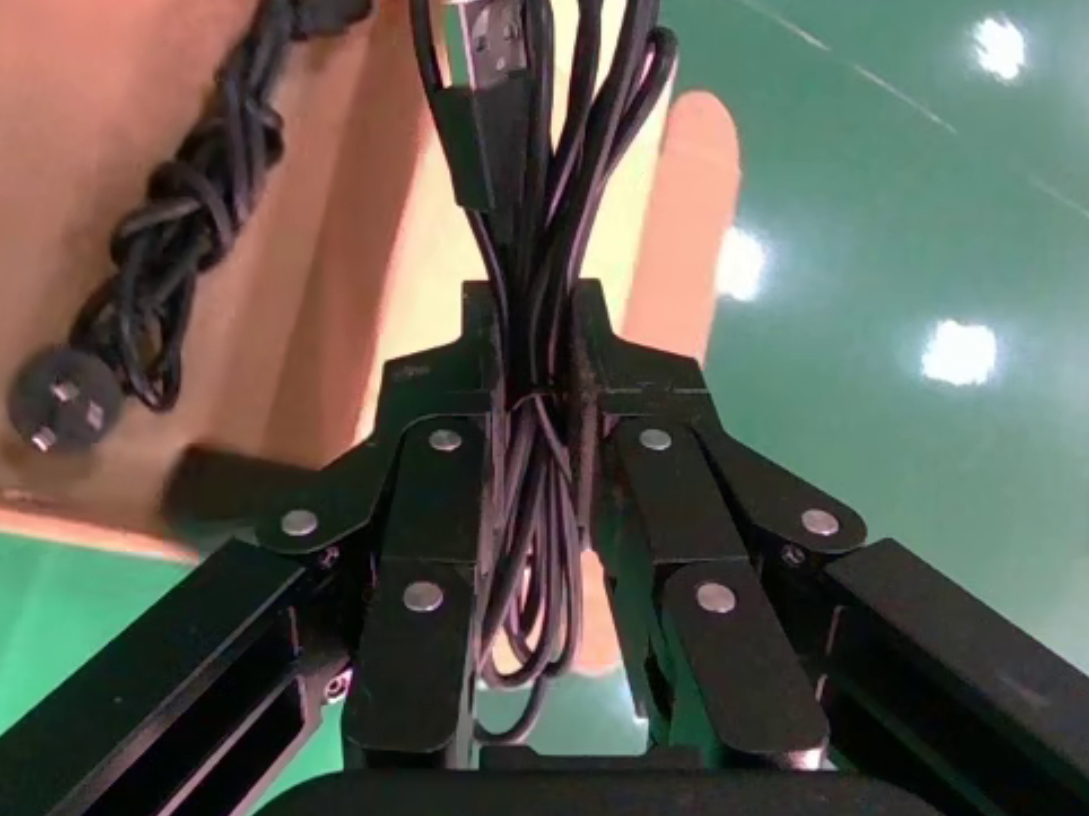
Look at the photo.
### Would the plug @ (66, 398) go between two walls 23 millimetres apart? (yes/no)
no

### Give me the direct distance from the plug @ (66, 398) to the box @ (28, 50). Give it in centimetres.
Straight line: 11.9 centimetres.

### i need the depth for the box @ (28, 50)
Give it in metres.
0.333 metres, roughly.

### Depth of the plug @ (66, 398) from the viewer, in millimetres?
Depth: 331 millimetres.

